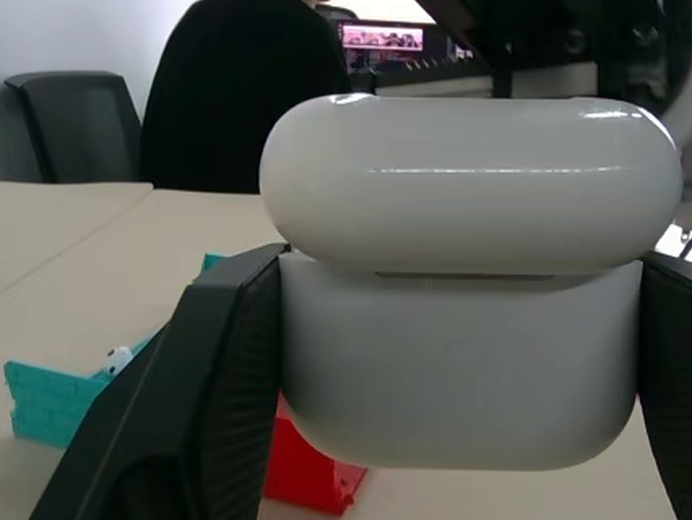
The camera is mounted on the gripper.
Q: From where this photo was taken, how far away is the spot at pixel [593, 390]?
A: The camera is 3 in from the spot at pixel [593, 390].
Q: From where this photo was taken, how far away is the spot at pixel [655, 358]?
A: The camera is 3 in from the spot at pixel [655, 358].
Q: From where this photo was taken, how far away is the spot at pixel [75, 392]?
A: The camera is 11 in from the spot at pixel [75, 392].
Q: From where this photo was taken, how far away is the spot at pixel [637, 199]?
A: The camera is 3 in from the spot at pixel [637, 199].
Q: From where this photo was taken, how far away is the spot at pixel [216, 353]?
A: The camera is 3 in from the spot at pixel [216, 353].
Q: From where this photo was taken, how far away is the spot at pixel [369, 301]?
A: The camera is 3 in from the spot at pixel [369, 301].
